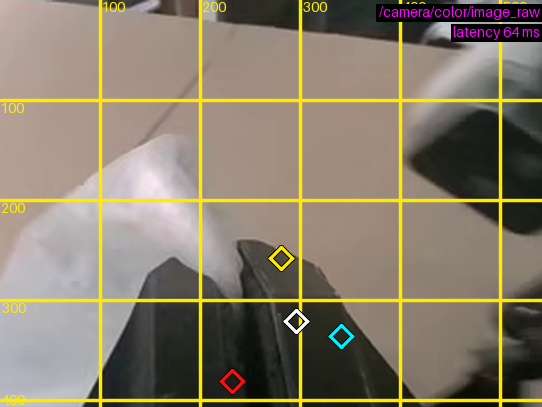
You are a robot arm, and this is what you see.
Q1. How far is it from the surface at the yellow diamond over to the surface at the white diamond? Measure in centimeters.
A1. 1.5 cm

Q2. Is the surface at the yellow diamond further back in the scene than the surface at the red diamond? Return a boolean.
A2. true

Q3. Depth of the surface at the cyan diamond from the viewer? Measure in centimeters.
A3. 7.4 cm

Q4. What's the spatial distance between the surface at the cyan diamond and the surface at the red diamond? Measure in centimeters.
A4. 1.2 cm

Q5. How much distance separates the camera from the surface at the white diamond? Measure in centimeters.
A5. 7.5 cm

